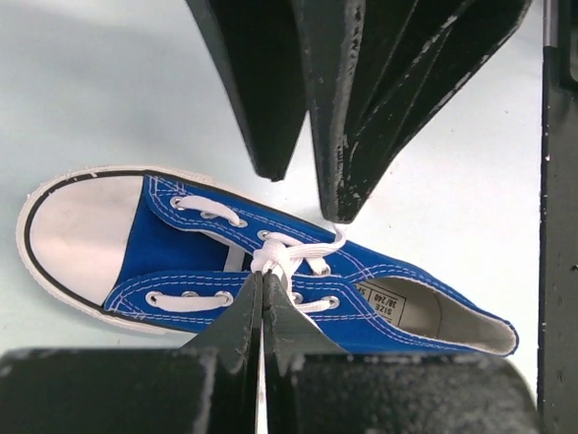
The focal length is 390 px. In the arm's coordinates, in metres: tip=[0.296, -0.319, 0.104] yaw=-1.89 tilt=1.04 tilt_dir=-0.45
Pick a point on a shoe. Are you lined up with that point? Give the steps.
Shoe: at (146, 248)
Going straight down, the gripper lands at: (231, 288)
Offset right in the image ≈ -0.047 m
Offset up in the image ≈ 0.019 m
Image right, in the arm's axes = (cos(yaw), sin(yaw)) = (cos(-1.89), sin(-1.89)) = (-0.314, -0.949)
Image up, in the arm's axes = (-sin(yaw), cos(yaw)) = (0.949, -0.314)
Move = offset right × image right + offset up × image up = -0.047 × (-0.314, -0.949) + 0.019 × (0.949, -0.314) = (0.033, 0.039) m
Target = tip + move = (0.296, -0.319) + (0.033, 0.039) = (0.329, -0.280) m
Length of the move = √(0.033² + 0.039²) = 0.051 m
Lined up (within 0.02 m)? 0.051 ≥ 0.02, so no
